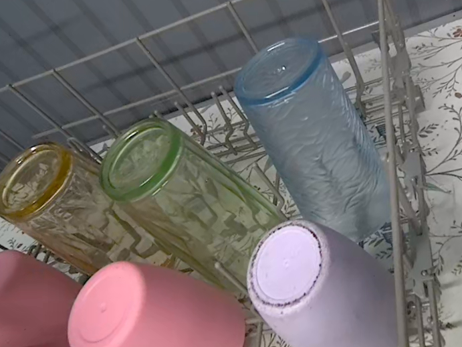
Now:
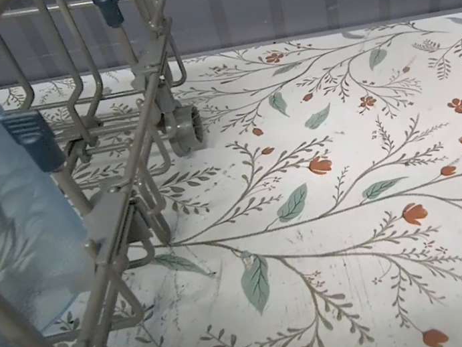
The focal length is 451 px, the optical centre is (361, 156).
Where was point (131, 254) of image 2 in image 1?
[403, 183]
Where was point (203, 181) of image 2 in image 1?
[429, 134]
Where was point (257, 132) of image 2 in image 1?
[458, 95]
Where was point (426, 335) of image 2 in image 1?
out of view
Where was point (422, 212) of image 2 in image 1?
out of view
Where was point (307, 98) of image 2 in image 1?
out of view
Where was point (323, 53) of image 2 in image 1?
out of view
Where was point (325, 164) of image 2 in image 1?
out of view
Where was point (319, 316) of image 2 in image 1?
out of view
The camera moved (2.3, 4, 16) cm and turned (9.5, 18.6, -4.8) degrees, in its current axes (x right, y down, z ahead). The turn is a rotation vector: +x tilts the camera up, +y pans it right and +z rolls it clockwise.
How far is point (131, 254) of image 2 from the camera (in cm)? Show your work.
Match in image 1: (403, 183)
Lens distortion: small, but non-square pixels can throw off triangulation
Depth ≈ 26.4 cm
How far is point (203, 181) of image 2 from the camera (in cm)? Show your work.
Match in image 1: (429, 134)
Lens distortion: small
Without the rotation = (429, 134) rotated by (-9.5, -18.6, 4.8) degrees = (279, 209)
Shift in x = 279 - 203 = 76 px
Pixels from centre = 279 - 361 = -82 px
Depth = (focal length * move right - pixels from centre * move ahead) / shift = (451 * 2.3 - (-82) * 16) / 76 = (1037.3 - (-1312)) / 76 = 2349.3 / 76 = 30.9 cm
